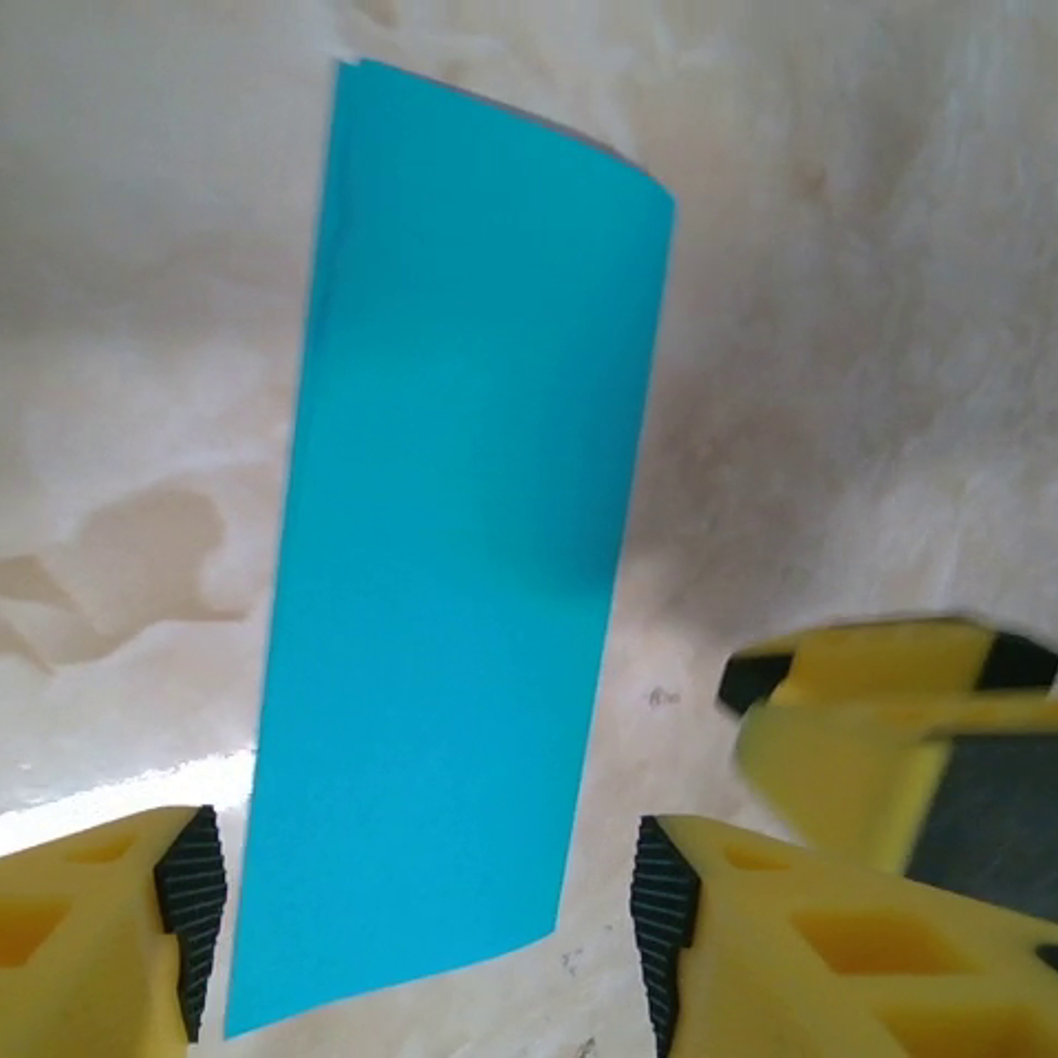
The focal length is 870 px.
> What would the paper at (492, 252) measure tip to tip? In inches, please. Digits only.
7.7
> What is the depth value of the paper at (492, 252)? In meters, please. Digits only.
0.180
